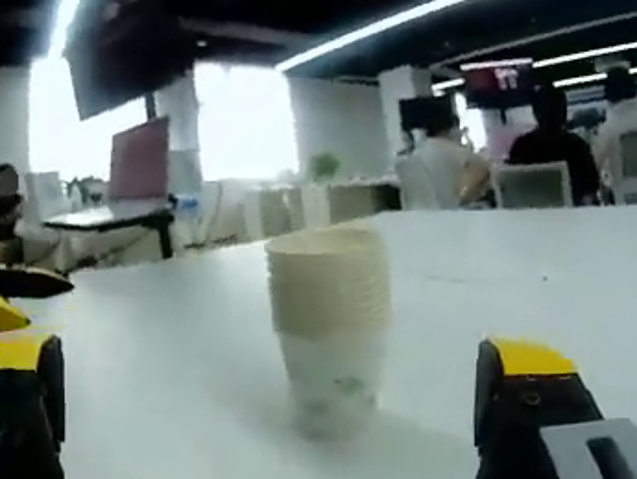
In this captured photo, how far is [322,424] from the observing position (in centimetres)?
22.8

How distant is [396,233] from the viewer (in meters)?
0.939

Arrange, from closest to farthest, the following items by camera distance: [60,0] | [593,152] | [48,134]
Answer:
1. [593,152]
2. [60,0]
3. [48,134]

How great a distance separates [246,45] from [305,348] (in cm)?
570.8

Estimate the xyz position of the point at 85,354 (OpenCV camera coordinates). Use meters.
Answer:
(-0.239, 0.134, 0.353)

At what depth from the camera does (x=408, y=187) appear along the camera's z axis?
2.427 meters

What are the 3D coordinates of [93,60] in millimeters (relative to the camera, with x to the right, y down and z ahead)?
(-680, -526, 951)

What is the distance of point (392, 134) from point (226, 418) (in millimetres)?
7424

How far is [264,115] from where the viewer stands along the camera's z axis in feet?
19.238

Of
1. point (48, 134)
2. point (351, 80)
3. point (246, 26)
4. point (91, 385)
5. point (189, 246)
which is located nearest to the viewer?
point (91, 385)

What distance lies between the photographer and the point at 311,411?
0.226 meters

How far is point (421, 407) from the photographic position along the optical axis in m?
0.257

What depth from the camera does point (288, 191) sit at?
4.998 m

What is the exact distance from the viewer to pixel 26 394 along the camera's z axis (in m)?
0.067

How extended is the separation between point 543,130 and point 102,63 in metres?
2.147

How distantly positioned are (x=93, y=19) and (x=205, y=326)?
40.16 inches

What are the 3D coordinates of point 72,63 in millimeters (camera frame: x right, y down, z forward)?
(-819, -564, 1023)

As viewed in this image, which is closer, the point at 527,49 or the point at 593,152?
the point at 593,152

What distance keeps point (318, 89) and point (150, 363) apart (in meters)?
6.779

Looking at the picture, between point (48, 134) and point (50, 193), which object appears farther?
point (48, 134)

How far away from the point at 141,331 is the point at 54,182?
7.204 ft

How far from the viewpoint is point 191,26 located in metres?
4.036

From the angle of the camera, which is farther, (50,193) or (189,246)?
(189,246)
